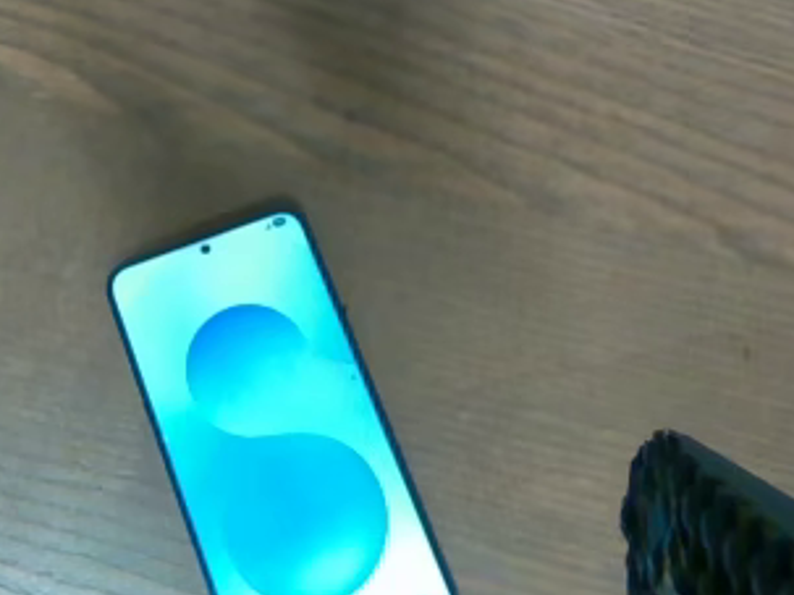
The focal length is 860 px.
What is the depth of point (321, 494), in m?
0.28
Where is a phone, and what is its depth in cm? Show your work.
Position in the image: (326, 570)
Endpoints: (179, 497), (383, 415)
Span in the image = √((383 − 179)² + (497 − 415)²) = 220 px
Real span ≈ 7.4 cm
Distance from the camera = focal length × real span / span in the image = 860 × 7.4 / 220 = 28.9 cm
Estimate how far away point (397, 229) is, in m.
0.32
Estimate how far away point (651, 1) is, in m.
0.36
